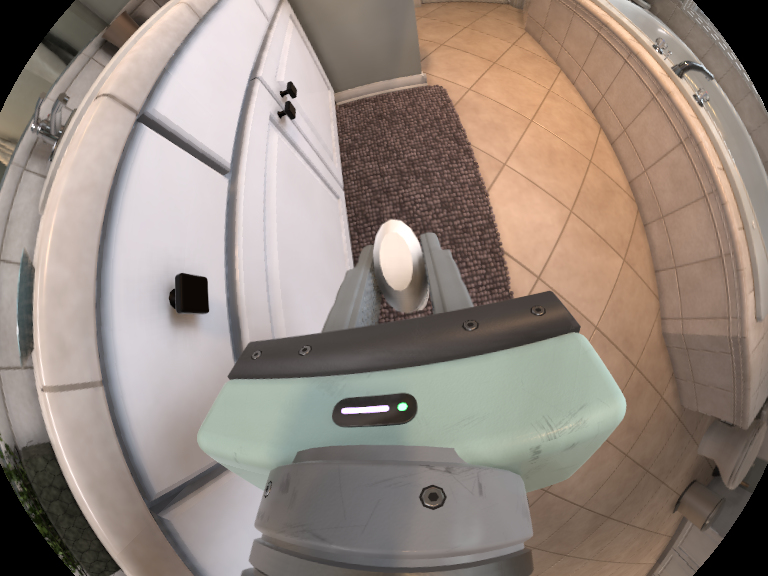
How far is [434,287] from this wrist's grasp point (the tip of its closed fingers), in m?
0.078

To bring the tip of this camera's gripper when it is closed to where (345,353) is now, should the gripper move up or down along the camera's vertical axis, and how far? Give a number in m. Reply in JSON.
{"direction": "down", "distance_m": 0.043}

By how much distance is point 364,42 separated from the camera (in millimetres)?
629

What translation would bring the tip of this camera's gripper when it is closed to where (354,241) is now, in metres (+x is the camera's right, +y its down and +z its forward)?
(-0.113, -0.134, 0.670)

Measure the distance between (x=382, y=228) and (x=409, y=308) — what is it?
0.167 feet

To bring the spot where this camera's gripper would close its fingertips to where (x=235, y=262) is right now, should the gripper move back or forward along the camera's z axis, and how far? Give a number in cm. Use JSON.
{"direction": "forward", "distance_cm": 7.1}

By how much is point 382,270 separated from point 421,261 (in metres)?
0.024

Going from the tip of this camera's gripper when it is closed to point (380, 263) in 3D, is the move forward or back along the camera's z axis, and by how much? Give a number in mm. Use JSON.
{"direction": "back", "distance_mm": 42}

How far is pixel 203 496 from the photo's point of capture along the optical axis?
0.395ft

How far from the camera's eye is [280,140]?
0.379 metres

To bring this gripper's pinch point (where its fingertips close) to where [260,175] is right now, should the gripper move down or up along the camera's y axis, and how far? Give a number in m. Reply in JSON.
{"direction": "up", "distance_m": 0.137}

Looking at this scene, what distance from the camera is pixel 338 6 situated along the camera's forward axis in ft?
1.477

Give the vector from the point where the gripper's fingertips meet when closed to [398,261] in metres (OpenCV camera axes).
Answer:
(-0.005, 0.010, -0.044)

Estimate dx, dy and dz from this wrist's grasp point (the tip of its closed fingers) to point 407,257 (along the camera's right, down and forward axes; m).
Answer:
(0.000, 0.008, -0.044)

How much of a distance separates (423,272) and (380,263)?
2.6 cm

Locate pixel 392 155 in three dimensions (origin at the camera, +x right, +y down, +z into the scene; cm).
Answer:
(3.2, -49.4, 86.1)

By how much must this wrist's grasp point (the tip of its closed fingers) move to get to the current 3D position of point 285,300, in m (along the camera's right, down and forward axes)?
(-0.154, 0.043, 0.162)

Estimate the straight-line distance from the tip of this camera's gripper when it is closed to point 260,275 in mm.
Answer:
200

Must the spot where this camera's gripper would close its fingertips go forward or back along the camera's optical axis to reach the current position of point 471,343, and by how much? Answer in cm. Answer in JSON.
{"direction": "back", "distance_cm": 12.3}

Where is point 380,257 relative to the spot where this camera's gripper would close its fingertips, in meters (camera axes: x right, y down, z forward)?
(-0.015, 0.008, -0.041)
